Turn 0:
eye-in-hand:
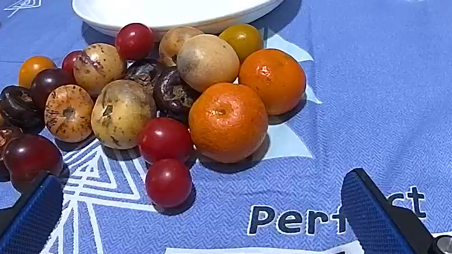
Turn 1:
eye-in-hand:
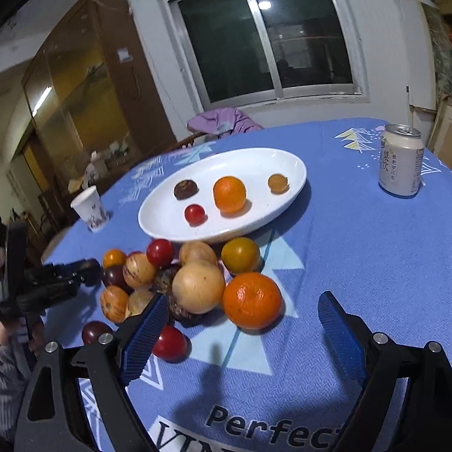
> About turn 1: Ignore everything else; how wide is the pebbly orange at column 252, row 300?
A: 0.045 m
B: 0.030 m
A: 0.045 m
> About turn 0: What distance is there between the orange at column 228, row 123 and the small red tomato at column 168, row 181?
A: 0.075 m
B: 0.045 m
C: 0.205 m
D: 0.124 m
B: 0.045 m
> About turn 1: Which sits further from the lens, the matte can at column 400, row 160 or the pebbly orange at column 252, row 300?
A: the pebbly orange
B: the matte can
B: the matte can
